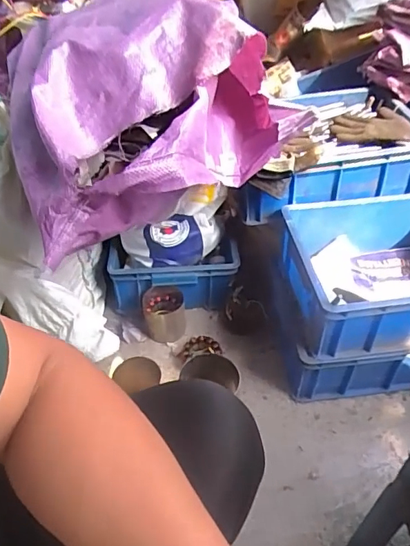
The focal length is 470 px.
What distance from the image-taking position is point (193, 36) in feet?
2.136

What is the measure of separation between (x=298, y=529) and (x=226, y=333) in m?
0.427

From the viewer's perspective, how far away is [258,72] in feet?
2.261

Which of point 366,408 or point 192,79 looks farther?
point 366,408

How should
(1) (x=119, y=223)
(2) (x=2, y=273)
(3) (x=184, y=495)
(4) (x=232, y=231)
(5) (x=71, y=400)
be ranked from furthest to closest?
1. (4) (x=232, y=231)
2. (2) (x=2, y=273)
3. (1) (x=119, y=223)
4. (5) (x=71, y=400)
5. (3) (x=184, y=495)

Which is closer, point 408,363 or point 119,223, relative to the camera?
point 119,223

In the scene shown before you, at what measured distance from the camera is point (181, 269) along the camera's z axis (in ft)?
3.427

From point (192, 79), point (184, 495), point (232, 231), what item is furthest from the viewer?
point (232, 231)

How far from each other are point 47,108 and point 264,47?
1.019ft

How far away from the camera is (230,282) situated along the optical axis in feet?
3.475

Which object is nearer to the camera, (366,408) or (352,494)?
(352,494)

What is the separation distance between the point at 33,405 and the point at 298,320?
0.710 meters

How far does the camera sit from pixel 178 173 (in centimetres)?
53.3

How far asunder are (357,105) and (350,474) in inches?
30.98

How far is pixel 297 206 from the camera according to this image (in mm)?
977

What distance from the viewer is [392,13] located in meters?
1.143

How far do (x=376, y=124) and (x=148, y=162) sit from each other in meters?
0.657

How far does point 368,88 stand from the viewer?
3.562 ft

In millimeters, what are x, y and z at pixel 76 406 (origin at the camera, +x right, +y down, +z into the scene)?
(-97, 100, 352)

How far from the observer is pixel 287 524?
80.4cm

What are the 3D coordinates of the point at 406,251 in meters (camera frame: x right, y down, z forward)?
(0.443, -0.047, 1.044)

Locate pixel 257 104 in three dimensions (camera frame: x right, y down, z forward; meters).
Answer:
(0.089, -0.289, 0.805)

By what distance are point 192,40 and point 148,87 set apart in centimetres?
8.9
